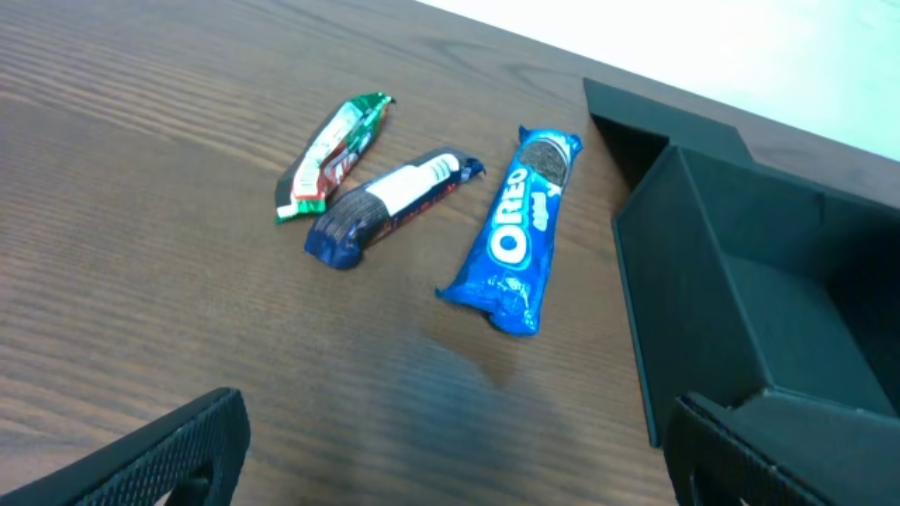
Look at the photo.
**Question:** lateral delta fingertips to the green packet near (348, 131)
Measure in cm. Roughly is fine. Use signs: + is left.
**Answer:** +7

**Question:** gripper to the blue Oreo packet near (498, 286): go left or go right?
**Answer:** right

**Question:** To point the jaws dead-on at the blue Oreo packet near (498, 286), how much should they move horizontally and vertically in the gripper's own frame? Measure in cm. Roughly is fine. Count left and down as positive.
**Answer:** (-2, +5)

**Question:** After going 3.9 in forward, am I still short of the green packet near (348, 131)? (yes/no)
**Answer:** yes

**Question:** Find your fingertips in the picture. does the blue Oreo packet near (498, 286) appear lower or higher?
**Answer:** higher

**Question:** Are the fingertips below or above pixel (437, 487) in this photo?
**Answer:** above

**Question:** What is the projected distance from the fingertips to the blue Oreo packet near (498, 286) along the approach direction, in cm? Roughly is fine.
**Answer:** 14

